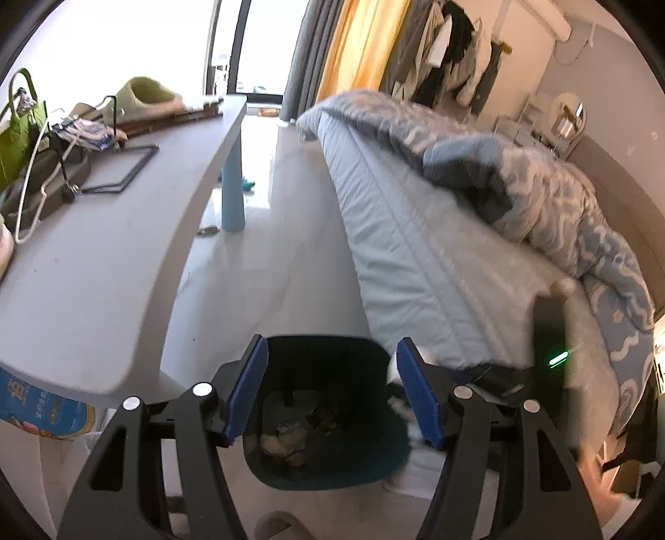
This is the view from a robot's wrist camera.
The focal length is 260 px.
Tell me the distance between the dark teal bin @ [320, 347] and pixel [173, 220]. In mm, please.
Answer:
272 mm
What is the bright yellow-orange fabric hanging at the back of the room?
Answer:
It is a curtain.
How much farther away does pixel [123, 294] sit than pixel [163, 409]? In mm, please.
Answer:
87 mm
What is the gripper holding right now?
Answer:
Nothing.
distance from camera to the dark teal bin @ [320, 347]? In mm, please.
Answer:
381 mm
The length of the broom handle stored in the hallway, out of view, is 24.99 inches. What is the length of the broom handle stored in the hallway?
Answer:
24.99 inches
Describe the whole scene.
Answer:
This is a bedroom with a shiny pale floor, seen past a black gripper with blue pads. A bed with a patterned blanket is on the right, and a light table holding shoes and other items is on the left. Clothes hang near the curtains at the back, and an open dark bin sits on the floor in front.
